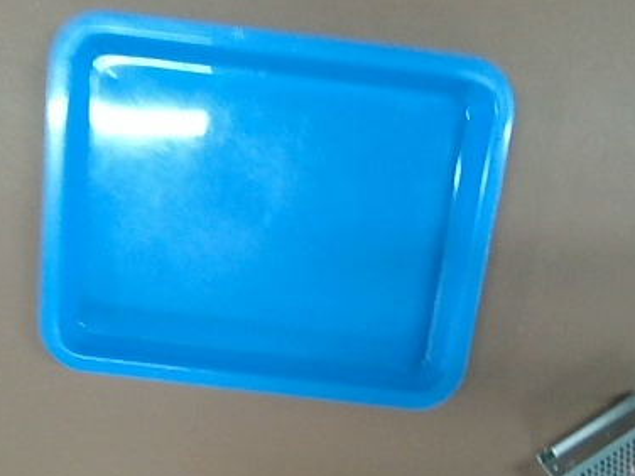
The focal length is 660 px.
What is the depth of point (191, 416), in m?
0.55
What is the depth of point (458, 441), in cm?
55.6
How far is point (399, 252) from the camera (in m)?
0.52
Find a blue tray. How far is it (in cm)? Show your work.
Location: (271, 203)
Edges: (46, 185), (489, 237)
Span in pixels = sqrt((489 - 46)^2 + (237 - 185)^2) = 446 px
Actual span: about 33.0 cm
Distance from the camera = focal length * actual span / span in pixels = 660 * 33.0 / 446 = 48.8 cm
